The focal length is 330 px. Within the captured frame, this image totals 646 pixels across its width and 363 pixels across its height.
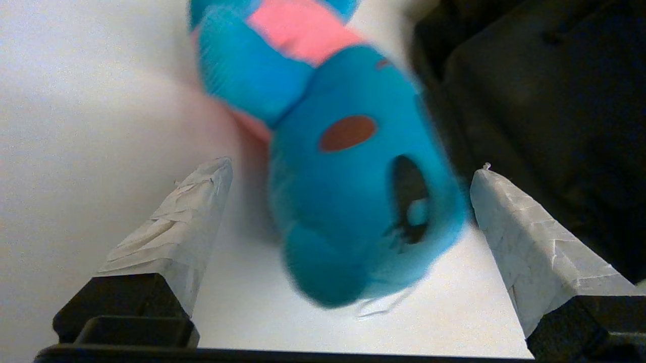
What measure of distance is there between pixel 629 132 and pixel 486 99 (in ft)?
0.41

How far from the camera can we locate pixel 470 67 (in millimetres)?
372

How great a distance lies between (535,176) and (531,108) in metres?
0.07

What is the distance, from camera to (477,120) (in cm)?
35.2

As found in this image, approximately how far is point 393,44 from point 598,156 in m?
0.25

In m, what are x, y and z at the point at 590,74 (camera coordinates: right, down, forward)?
(0.258, -0.108, 0.315)

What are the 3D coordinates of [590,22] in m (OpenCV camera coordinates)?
(0.267, -0.164, 0.327)

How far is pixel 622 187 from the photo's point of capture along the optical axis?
301 mm

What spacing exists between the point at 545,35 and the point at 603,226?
0.20 m

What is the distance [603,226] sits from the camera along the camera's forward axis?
0.31m

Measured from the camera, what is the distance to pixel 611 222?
31.2 centimetres

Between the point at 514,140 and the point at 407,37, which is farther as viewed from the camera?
the point at 407,37

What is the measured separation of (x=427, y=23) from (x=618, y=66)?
21.6cm

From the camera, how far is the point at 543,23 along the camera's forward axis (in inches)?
13.74

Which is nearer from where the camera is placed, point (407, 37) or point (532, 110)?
point (532, 110)

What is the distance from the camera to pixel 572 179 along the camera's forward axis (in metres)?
0.32

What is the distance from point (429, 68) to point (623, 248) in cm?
27.6

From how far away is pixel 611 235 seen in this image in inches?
12.35

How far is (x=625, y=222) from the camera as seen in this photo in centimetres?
30.8

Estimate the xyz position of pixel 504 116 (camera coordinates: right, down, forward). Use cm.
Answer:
(19.0, -7.4, 34.4)

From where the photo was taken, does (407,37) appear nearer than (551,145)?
No
